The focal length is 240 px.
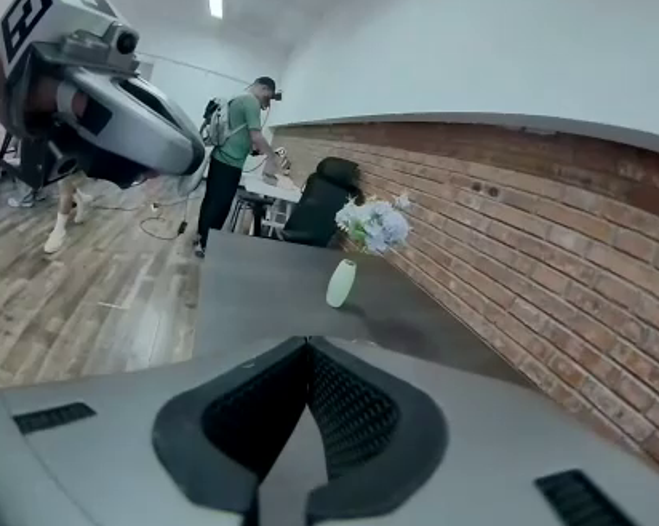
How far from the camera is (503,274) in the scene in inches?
26.82

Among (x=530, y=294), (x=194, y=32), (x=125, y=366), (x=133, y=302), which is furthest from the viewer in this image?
(x=194, y=32)

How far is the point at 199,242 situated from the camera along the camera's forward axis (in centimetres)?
205.9

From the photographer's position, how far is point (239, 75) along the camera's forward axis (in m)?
3.310

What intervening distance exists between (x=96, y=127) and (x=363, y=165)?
1441 millimetres

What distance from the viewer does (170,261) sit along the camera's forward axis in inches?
67.77

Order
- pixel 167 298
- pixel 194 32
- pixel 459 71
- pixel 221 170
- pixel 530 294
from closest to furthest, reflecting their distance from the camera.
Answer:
pixel 530 294
pixel 459 71
pixel 167 298
pixel 221 170
pixel 194 32

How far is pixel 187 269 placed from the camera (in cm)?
172.7

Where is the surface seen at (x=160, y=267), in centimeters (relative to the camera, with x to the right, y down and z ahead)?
(-126.5, 7.5, 160.1)

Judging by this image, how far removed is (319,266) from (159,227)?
2.097 meters

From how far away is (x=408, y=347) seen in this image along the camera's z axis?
1.926 ft

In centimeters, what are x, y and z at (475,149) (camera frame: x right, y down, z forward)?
(55.2, -40.0, 76.2)

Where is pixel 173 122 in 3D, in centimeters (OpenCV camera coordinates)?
(-10.9, -9.5, 13.0)

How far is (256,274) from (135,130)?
1.866 ft

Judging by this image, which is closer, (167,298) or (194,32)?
(167,298)

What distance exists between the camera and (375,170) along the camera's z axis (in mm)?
1292

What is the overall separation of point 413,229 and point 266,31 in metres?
4.595

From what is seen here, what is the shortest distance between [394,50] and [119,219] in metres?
2.732

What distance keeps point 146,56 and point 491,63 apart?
5126mm

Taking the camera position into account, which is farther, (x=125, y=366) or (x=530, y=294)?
(x=125, y=366)

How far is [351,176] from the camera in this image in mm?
1407

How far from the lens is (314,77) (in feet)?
6.737
